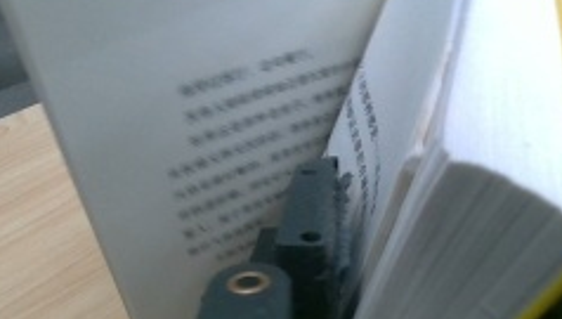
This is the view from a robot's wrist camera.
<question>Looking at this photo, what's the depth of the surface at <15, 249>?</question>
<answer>325 millimeters</answer>
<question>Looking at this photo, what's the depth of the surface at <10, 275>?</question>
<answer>309 millimeters</answer>
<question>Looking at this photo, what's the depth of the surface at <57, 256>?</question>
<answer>319 millimeters</answer>
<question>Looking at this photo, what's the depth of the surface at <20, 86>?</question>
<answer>1577 millimeters</answer>
